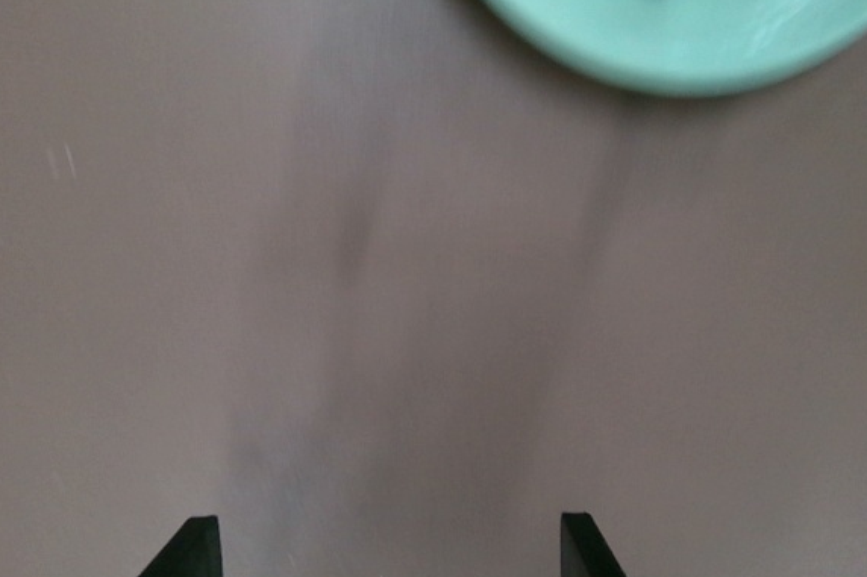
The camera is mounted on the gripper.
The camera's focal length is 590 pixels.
1. By how much, and which way, is the pale green plate @ (751, 14) off to the side of the gripper?
12.5 cm to the right
2. Can you tell how far the pale green plate @ (751, 14) is from the camera?
20.6 cm
3. Using the camera on my hand, how far up or down is the pale green plate @ (751, 14) from where I point?
15.9 cm up
